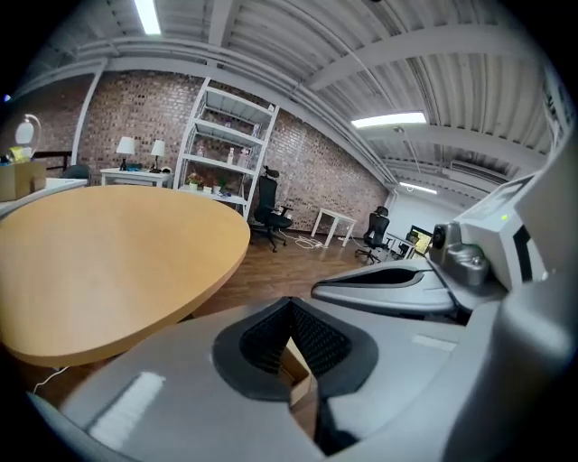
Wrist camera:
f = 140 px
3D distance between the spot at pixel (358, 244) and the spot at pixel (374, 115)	12 feet.
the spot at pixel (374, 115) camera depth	6 feet.
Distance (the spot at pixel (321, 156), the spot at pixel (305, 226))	5 feet.
